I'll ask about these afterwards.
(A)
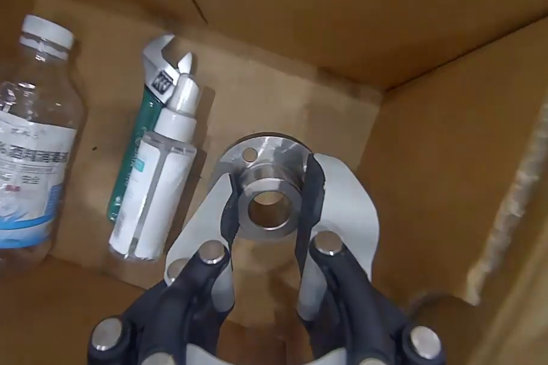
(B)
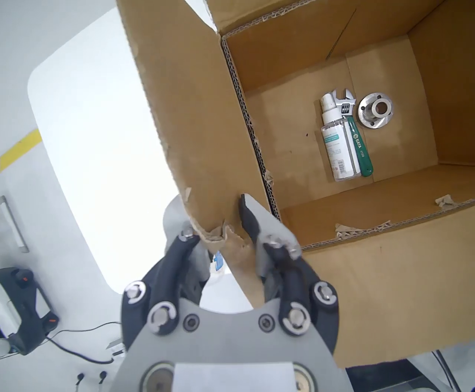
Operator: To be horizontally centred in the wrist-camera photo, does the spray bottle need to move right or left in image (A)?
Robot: right
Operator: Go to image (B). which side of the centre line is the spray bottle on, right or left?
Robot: right
